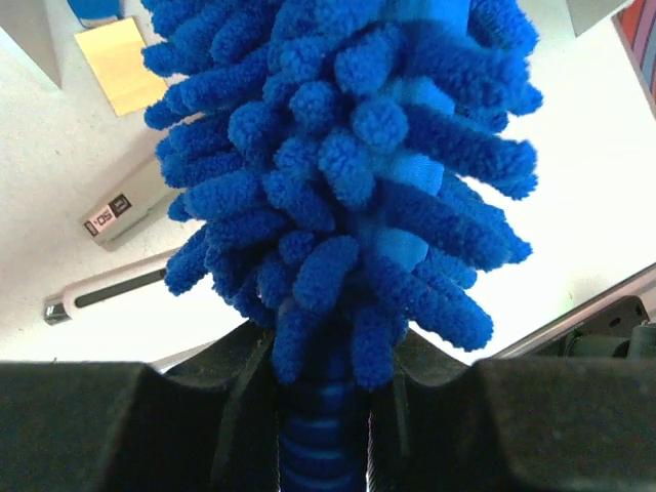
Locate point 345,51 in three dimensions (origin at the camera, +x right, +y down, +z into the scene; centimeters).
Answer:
(0.3, -3.3, 6.9)

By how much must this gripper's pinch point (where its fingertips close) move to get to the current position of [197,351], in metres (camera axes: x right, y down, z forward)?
(-0.114, 0.075, 0.204)

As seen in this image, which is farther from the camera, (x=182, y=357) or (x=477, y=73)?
(x=182, y=357)

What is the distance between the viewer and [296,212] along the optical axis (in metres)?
0.078

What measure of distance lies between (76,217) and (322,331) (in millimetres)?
337

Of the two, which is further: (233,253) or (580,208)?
(580,208)

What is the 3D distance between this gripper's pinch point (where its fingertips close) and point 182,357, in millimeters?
250

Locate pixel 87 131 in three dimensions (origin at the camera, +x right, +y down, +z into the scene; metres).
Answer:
(-0.212, -0.100, 0.351)

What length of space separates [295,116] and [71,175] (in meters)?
0.350

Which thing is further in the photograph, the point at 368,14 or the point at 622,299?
the point at 622,299

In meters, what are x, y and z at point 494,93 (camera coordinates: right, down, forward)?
(0.027, -0.024, 0.064)

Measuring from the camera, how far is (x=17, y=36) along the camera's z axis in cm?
28.8

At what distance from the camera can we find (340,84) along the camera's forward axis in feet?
0.226

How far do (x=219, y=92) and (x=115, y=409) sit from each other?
7.0 cm

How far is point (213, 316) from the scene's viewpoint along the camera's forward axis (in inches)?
14.15

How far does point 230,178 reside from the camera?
80 millimetres

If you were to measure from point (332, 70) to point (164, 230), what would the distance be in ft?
1.056

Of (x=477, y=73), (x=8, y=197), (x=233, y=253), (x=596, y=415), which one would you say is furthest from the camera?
(x=8, y=197)

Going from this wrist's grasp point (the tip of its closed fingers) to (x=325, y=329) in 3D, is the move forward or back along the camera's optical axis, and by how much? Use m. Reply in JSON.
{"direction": "back", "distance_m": 0.062}

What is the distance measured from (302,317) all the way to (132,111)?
351 mm

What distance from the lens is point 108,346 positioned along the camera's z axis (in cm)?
33.9

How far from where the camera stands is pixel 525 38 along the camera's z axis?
77 millimetres

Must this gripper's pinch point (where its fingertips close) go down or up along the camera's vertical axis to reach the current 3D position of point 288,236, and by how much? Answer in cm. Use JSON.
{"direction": "up", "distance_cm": 2.0}

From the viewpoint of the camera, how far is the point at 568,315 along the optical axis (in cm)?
44.0

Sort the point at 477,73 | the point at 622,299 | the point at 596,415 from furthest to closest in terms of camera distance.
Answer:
the point at 622,299 → the point at 477,73 → the point at 596,415

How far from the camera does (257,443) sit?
0.242ft

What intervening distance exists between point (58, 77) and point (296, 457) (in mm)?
394
